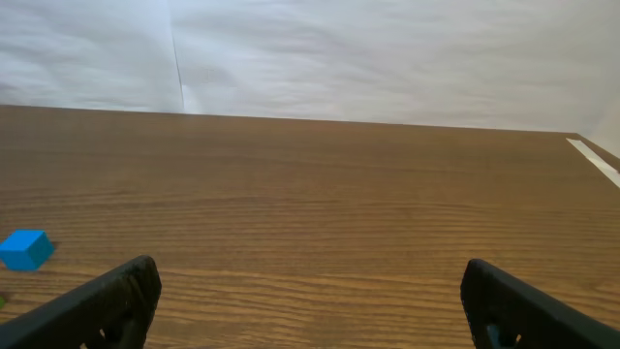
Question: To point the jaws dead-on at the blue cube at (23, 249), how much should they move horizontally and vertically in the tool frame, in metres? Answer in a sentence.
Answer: The alignment correction needed for the blue cube at (23, 249) in the gripper's frame is 0.263 m left and 0.120 m down.

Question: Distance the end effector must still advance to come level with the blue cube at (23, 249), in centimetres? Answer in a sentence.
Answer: Measured along the approach axis, the fingertips are short of the blue cube at (23, 249) by 14.4 cm.

